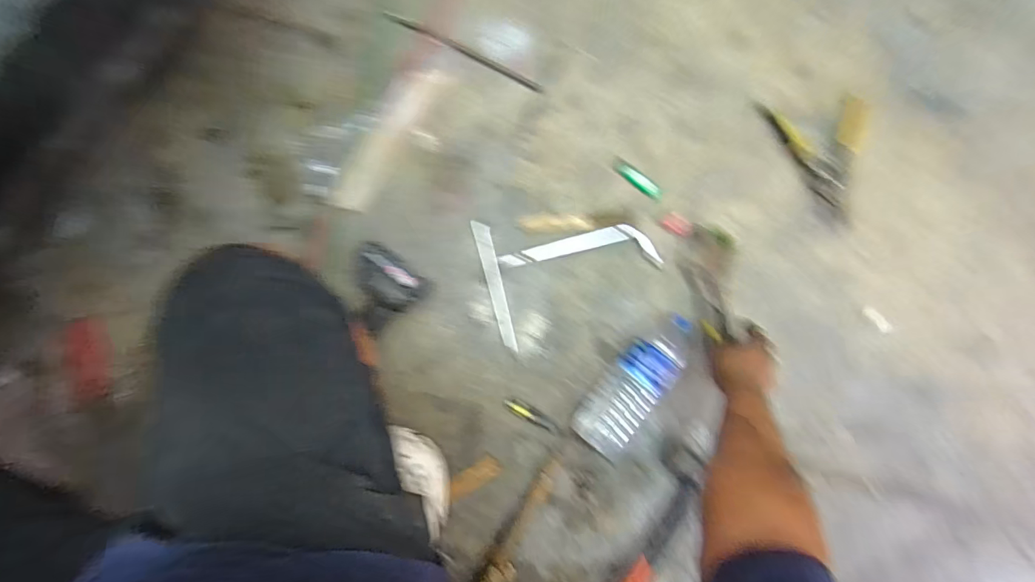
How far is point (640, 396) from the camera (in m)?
0.723
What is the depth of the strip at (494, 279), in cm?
77.9
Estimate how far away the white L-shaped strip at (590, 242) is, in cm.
78.4
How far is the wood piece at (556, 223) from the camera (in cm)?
79.2
